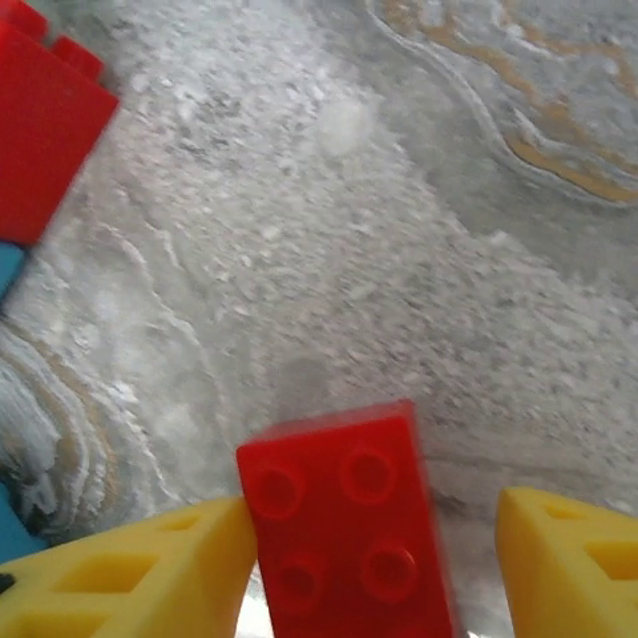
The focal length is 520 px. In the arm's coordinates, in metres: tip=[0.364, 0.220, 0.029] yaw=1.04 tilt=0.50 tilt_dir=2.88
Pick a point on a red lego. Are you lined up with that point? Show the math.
Red lego: pixel (335, 492)
Going straight down, the gripper lands at: (371, 516)
Gap right in the picture ≈ -0.005 m
Gap up in the picture ≈ 0.007 m
Picture right, in the arm's axes = (cos(yaw), sin(yaw)) = (cos(1.04), sin(1.04)) = (0.506, 0.862)
Picture up, in the arm's axes = (-sin(yaw), cos(yaw)) = (-0.862, 0.506)
Move = gap right * picture right + gap up * picture up = -0.005 * (0.506, 0.862) + 0.007 * (-0.862, 0.506) = (-0.009, -0.001) m
Target = tip + move = (0.364, 0.220) + (-0.009, -0.001) = (0.355, 0.219) m
Distance to move = sqrt((-0.009)^2 + (-0.001)^2) = 0.009 m
Lined up (within 0.02 m)? 0.009 < 0.02, so yes
